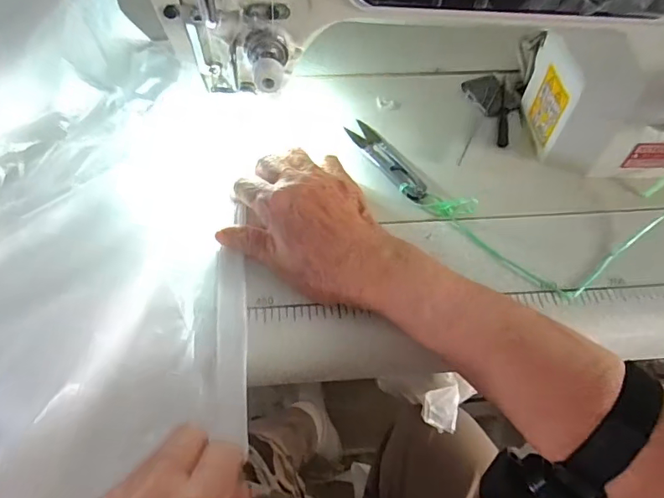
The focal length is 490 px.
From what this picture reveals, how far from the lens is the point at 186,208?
14.14 inches

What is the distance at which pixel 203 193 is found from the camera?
371mm

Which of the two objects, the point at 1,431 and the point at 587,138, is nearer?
the point at 1,431

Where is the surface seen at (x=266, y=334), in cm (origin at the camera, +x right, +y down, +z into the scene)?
(-4.3, 5.6, 31.8)

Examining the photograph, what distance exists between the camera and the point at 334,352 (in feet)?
1.061

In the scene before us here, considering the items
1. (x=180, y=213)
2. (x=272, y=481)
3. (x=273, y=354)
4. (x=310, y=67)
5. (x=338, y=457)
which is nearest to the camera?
(x=273, y=354)

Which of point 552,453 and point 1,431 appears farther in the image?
point 552,453

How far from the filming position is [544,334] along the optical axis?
277 mm

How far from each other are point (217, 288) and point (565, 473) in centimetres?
23.6

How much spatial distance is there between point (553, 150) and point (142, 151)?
0.323 meters

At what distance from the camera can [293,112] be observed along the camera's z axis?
0.421 meters

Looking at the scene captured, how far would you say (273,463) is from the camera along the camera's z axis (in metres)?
0.620

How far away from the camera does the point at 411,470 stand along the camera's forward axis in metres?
0.503

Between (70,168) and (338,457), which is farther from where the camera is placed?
(338,457)

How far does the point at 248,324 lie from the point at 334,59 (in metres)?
0.302

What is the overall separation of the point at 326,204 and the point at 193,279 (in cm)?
10.3

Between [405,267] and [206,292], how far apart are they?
0.134 metres

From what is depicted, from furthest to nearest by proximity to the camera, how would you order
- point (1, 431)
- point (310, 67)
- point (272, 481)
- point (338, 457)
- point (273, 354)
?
point (338, 457) > point (272, 481) > point (310, 67) > point (273, 354) > point (1, 431)

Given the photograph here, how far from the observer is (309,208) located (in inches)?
12.35

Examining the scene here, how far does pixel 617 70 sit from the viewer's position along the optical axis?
0.327 metres

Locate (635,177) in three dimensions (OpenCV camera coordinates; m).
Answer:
(0.244, -0.058, 0.392)

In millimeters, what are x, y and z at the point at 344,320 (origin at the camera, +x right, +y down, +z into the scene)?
(9, 48, 325)

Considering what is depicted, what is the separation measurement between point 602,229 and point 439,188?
0.125 m
